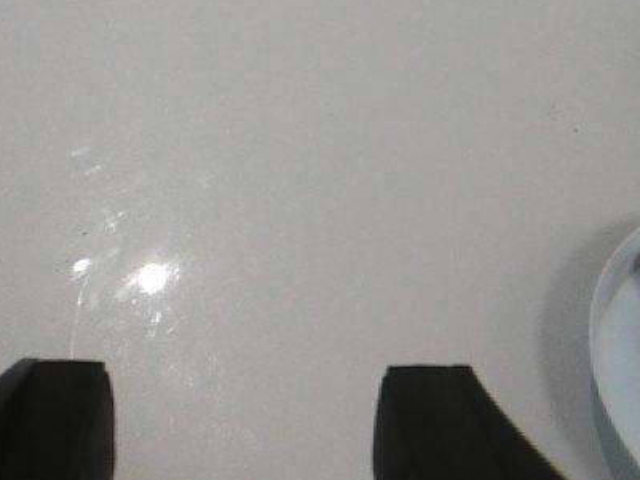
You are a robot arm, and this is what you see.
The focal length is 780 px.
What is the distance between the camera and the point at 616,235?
16.7 inches

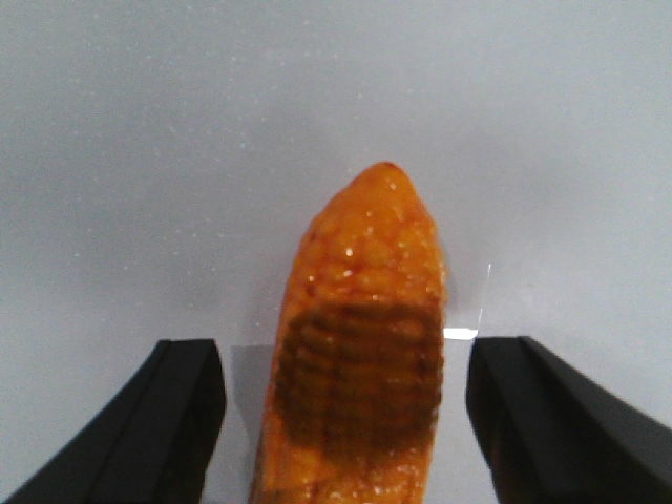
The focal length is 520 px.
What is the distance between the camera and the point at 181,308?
5.6 inches

